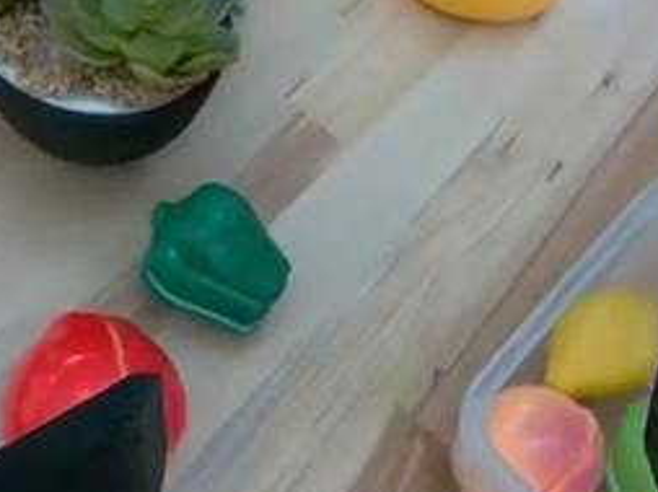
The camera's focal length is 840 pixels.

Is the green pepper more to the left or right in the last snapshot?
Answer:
Left.
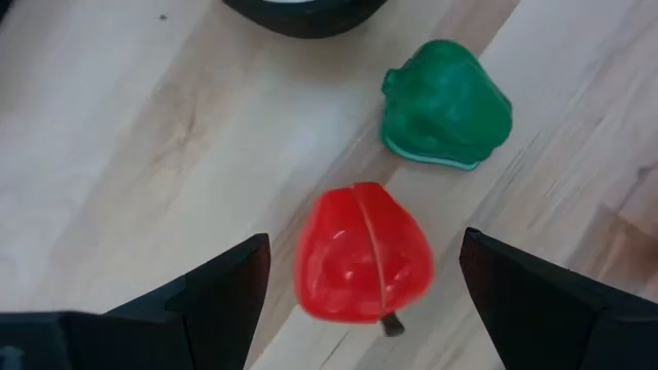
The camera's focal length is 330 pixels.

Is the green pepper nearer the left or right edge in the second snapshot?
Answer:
Right.
